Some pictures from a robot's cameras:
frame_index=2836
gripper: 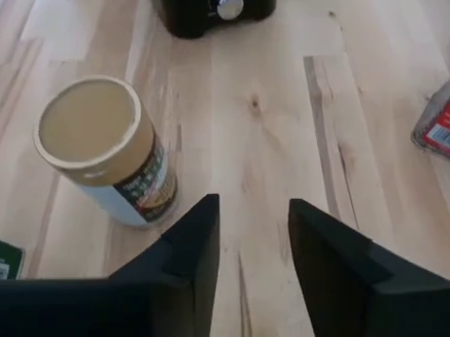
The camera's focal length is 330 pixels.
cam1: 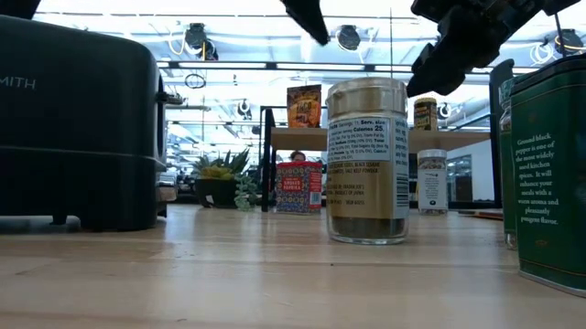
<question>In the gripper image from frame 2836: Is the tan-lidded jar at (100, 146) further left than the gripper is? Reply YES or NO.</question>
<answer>YES</answer>
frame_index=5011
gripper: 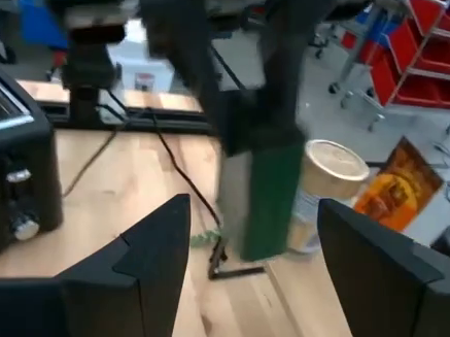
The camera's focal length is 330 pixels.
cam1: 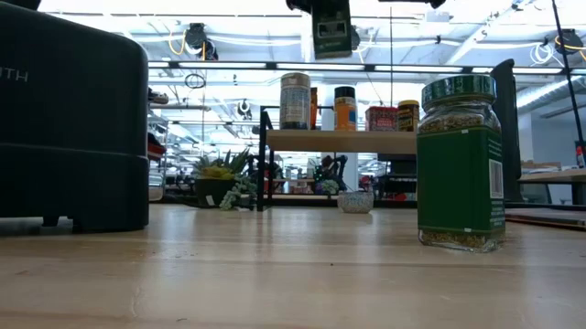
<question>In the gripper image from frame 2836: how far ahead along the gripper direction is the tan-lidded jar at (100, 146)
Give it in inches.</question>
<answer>approximately 2.7 inches</answer>
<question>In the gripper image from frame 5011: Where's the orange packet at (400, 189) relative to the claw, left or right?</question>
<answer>right</answer>
